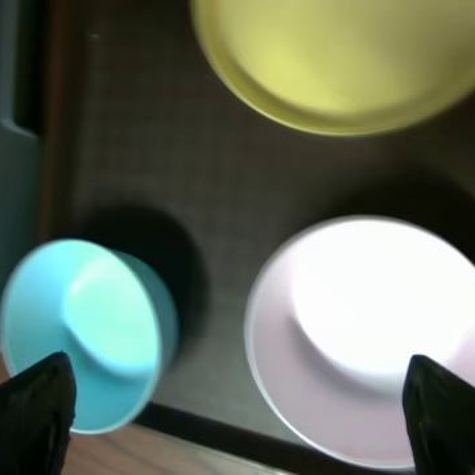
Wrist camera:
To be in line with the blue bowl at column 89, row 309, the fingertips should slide 106 mm left.
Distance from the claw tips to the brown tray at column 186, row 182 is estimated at 205 mm.
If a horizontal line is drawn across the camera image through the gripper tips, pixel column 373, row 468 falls below it.
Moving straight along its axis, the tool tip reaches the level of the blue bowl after 187 mm.
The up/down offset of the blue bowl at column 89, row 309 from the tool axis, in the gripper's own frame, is 106 mm down.
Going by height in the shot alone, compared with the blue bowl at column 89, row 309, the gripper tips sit lower.
